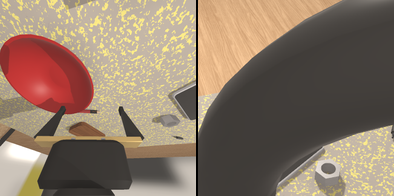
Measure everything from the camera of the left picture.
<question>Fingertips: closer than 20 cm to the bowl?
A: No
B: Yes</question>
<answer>B</answer>
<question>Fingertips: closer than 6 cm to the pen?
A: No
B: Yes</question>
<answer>A</answer>
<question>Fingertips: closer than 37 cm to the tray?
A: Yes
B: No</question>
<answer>A</answer>
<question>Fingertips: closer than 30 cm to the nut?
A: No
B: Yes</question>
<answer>B</answer>
